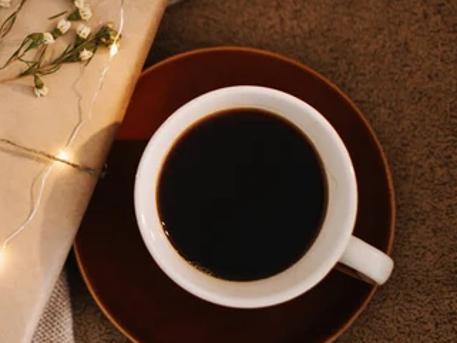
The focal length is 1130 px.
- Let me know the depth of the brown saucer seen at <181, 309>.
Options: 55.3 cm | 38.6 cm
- 55.3 cm
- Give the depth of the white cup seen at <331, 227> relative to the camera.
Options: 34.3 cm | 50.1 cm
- 50.1 cm
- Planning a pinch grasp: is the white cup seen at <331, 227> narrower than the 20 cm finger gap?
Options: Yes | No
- Yes
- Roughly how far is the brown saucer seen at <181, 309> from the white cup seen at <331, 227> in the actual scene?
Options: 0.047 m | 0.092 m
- 0.092 m
